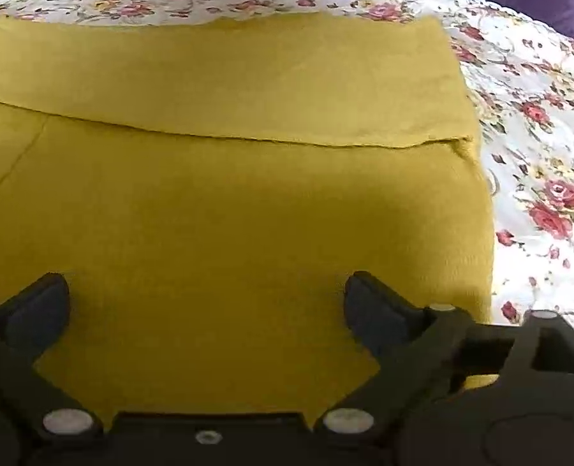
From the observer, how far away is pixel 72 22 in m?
0.313

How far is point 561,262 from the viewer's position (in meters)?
0.176

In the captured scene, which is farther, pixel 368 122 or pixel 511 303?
pixel 368 122

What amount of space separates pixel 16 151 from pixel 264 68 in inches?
5.41

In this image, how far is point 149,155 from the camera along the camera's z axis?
0.631 ft

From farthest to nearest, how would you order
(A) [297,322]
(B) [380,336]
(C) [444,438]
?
(A) [297,322]
(B) [380,336]
(C) [444,438]

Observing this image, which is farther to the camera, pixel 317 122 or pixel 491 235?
pixel 317 122

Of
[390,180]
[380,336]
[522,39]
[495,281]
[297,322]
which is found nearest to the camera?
[380,336]

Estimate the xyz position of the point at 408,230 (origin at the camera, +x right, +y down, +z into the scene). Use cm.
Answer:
(4.4, 0.0, 17.0)

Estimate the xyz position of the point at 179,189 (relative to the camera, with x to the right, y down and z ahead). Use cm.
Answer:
(-4.1, -1.6, 17.8)

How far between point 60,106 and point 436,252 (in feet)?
0.611

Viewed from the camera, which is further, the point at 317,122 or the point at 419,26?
the point at 419,26

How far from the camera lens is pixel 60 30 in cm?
27.9

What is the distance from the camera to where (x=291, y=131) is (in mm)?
205

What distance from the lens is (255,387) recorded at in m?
0.125

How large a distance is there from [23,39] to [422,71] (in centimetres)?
25.0

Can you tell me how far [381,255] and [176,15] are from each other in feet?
0.883

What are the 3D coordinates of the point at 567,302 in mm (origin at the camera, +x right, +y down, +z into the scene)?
(112, 30, 163)

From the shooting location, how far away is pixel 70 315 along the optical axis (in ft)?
0.435

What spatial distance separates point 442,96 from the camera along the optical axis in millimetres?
218

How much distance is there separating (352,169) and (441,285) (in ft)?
0.208

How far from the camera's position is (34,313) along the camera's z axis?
0.344 ft

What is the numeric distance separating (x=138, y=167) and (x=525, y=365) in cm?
16.0
